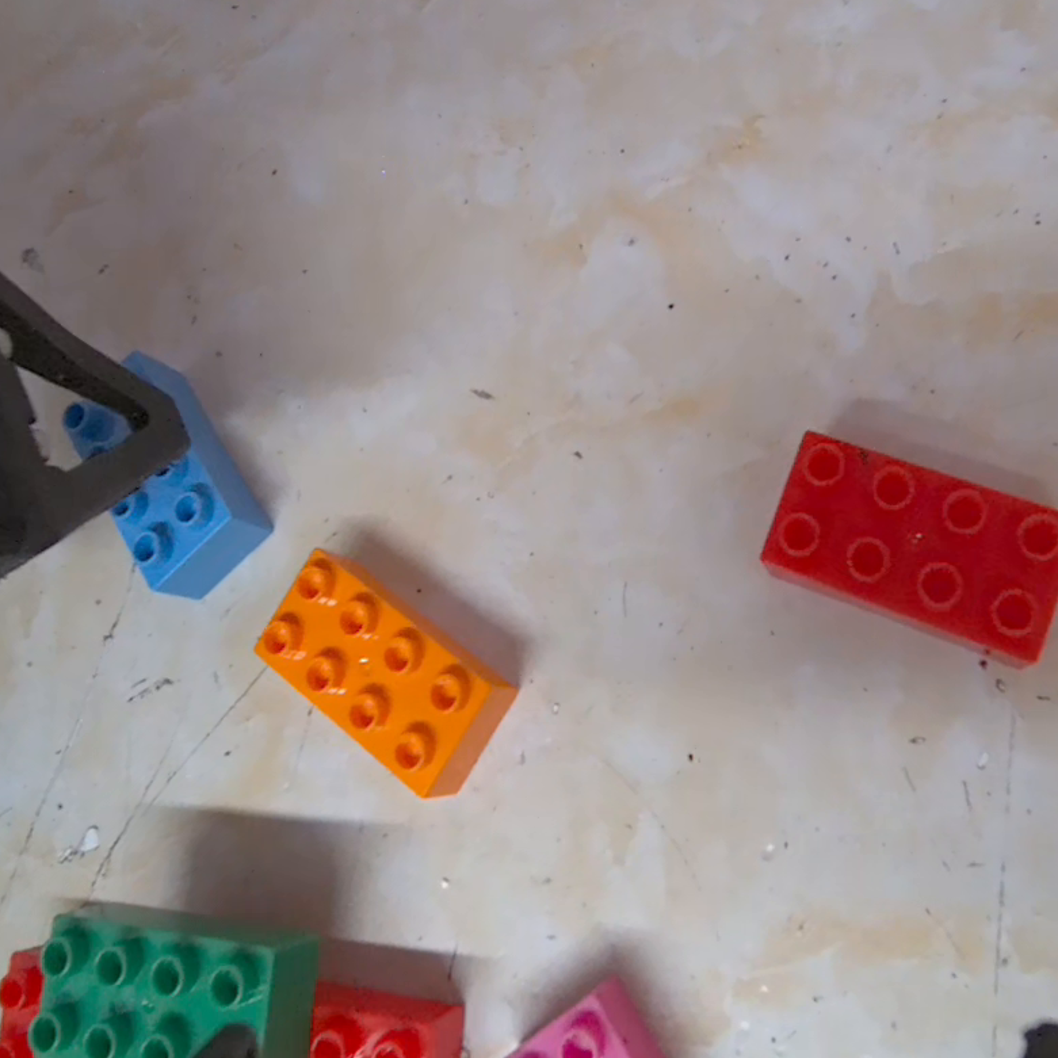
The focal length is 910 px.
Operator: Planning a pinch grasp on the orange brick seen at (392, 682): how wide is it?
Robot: 32 mm
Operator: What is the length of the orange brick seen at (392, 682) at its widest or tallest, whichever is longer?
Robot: 69 mm
